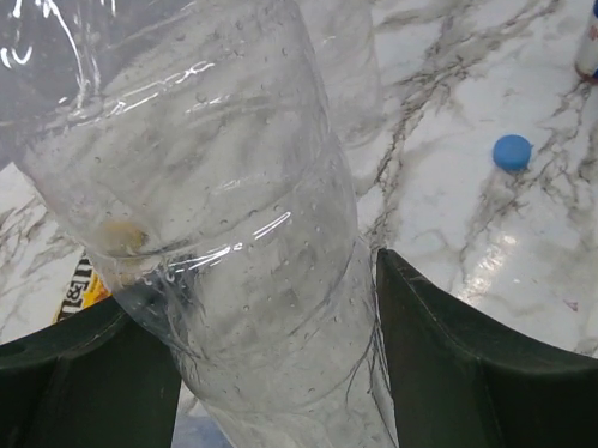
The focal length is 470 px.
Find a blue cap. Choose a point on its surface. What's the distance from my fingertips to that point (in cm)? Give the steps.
Where the fingertips would meet: at (287, 262), depth: about 14.9 cm
Blue cap: at (511, 149), depth: about 42.2 cm
Ahead = object depth - fingertip depth = 42.2 - 14.9 = 27.3 cm
Right of the fingertips: about 19.0 cm
Down from the fingertips: about -6.8 cm
Total distance = sqrt(ahead^2 + right^2 + down^2) = sqrt(27.3^2 + 19.0^2 + (-6.8)^2) = 33.9 cm
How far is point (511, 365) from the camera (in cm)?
6.0
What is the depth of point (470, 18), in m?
0.535
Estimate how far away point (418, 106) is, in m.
0.486
